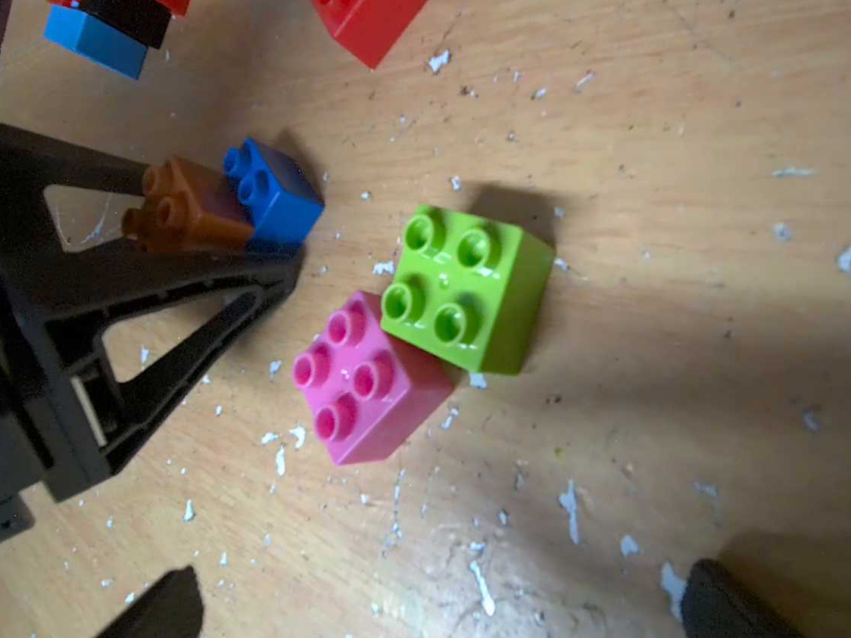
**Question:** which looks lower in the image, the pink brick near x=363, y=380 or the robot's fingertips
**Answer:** the robot's fingertips

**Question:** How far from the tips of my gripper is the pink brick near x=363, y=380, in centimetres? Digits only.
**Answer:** 4.8

